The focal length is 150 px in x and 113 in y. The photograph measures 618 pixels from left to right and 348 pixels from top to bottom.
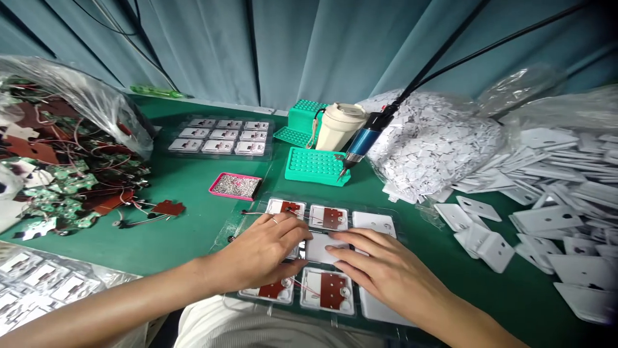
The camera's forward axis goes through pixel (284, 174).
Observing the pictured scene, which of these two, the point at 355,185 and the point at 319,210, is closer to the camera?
the point at 319,210

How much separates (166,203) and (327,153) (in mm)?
360

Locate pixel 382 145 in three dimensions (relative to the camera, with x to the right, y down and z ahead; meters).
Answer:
(0.220, -0.087, 0.343)

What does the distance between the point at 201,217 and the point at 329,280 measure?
243 mm

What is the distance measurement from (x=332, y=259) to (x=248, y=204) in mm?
185

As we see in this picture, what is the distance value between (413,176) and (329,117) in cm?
24.1

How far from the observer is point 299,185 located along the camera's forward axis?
340 millimetres

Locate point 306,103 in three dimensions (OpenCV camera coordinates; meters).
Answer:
(0.066, -0.281, 0.450)

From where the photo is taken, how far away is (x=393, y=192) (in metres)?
0.340

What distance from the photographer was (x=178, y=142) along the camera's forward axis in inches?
15.28

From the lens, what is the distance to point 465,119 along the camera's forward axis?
312 millimetres

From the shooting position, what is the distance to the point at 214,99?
596 mm

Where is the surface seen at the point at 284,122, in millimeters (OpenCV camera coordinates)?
(1, -239, 519)

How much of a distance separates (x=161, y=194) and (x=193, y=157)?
0.128m

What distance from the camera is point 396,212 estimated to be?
0.294m

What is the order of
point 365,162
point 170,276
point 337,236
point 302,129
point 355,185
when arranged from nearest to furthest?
point 170,276, point 337,236, point 355,185, point 365,162, point 302,129

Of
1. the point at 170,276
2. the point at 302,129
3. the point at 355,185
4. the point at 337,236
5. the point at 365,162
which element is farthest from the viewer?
the point at 302,129

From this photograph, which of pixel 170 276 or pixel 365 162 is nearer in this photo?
pixel 170 276

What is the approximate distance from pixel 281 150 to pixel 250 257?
0.326m

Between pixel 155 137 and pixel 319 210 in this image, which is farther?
pixel 155 137

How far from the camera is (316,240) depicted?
250 millimetres

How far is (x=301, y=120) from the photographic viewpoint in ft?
1.487

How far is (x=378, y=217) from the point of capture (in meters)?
0.282
